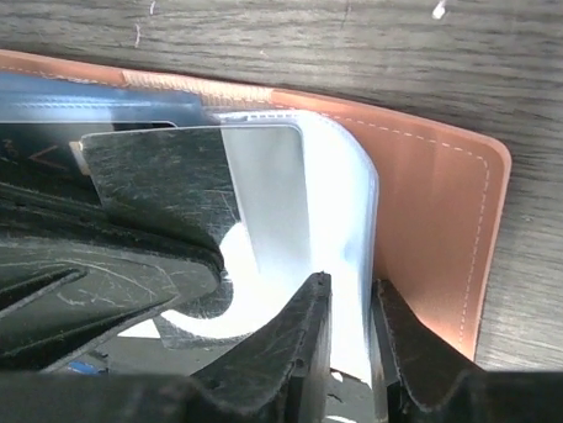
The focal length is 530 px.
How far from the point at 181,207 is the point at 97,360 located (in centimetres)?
16.4

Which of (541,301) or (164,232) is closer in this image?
(541,301)

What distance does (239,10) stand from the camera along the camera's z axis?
123 mm

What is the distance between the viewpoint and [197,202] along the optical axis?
0.499 feet

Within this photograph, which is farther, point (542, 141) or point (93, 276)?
point (93, 276)

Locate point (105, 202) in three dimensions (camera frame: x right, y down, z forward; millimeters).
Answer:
(-47, -2, 155)

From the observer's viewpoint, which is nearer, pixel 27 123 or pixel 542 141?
pixel 542 141

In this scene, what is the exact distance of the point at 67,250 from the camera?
144 millimetres

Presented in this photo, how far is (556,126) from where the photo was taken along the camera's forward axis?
0.103 m

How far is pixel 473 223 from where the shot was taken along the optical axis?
0.409 ft

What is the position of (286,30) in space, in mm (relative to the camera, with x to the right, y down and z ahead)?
(2, -40, 121)

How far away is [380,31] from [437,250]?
0.058 metres

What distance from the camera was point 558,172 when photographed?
0.354 ft

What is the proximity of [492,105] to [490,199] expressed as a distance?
2.3 cm

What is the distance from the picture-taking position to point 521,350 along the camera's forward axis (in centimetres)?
14.4

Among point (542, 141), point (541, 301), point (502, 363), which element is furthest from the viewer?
point (502, 363)

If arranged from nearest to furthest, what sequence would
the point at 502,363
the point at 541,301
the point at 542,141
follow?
the point at 542,141, the point at 541,301, the point at 502,363

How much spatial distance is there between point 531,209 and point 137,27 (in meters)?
0.106

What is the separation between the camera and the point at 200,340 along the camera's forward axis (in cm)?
20.7

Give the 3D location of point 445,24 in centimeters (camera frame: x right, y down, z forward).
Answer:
(3.2, -3.7, 10.2)

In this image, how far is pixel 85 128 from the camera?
15.2cm

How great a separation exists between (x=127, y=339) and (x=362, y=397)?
0.386 ft
